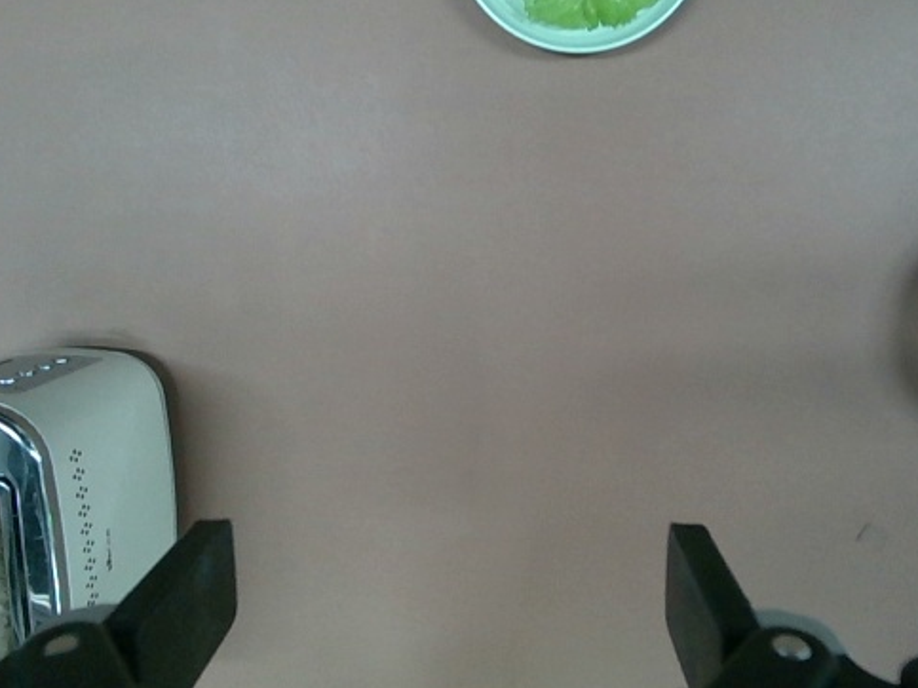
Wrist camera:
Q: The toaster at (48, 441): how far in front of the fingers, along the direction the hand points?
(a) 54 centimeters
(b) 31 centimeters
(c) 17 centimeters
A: (b) 31 centimeters
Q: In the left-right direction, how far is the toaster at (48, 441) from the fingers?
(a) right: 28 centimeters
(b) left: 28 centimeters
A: (b) left: 28 centimeters
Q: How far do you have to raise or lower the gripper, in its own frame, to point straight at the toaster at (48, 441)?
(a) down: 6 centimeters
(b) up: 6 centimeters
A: (a) down: 6 centimeters
